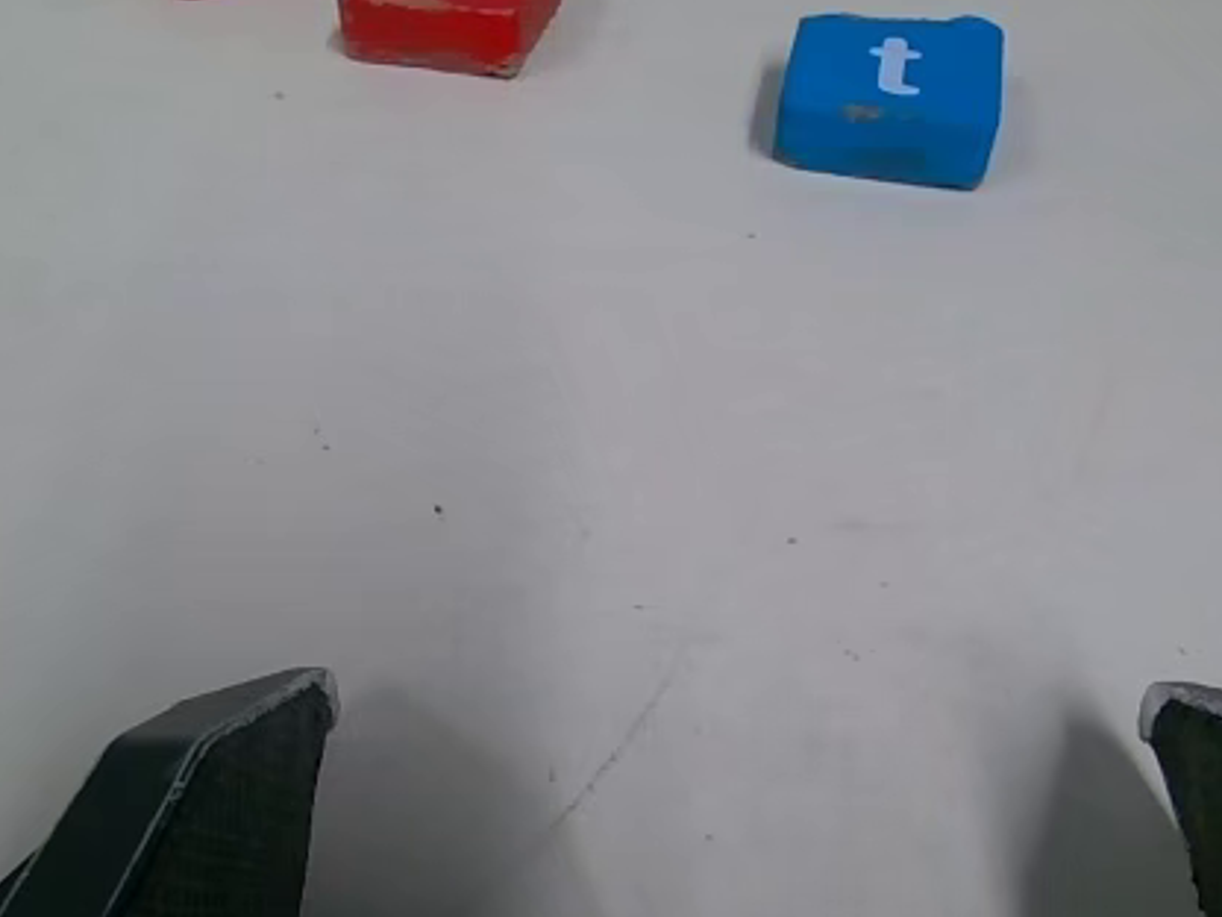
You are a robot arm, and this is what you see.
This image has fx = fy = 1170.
Input: To tow the blue tile at [891, 98] farther from the red block at [436, 1], which way should the robot drag it, left or right?
1: right
2: left
Output: 1
Input: To push the blue tile at [891, 98] off the farther of the photo's left and right edges, which side of it do I poke, right or left?
1: left
2: right
Output: 2
